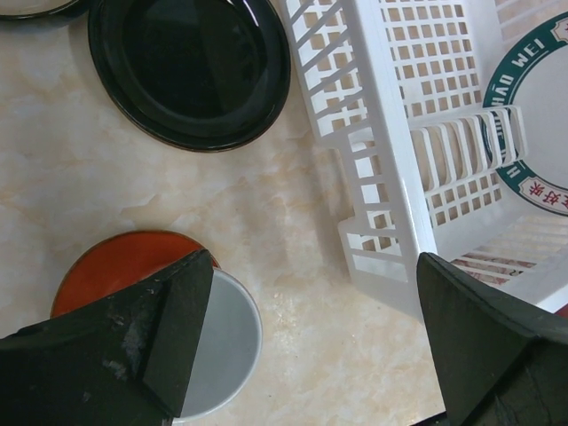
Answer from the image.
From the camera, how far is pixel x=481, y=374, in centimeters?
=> 8.8 centimetres
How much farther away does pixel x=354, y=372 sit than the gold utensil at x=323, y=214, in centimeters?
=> Not in frame
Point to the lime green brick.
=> Not found
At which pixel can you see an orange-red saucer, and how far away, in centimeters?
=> x=115, y=262, 27.7 centimetres
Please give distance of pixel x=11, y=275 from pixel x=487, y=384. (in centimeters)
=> 29.3 centimetres
